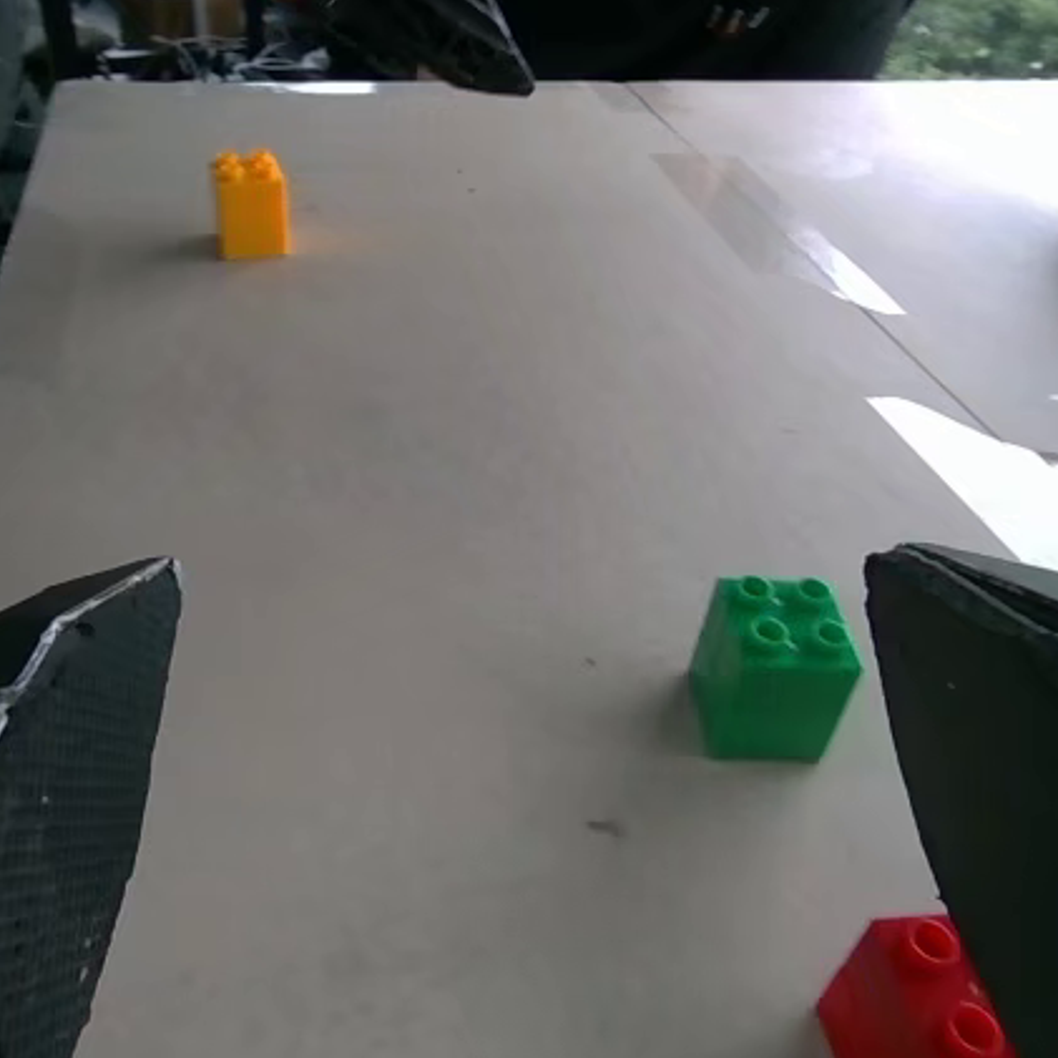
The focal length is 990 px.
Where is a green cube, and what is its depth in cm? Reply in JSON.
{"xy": [775, 664], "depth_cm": 23.4}
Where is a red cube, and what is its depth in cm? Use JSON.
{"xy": [921, 1003], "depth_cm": 17.2}
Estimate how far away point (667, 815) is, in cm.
24.0
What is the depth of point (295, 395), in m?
0.376
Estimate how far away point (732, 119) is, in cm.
67.8
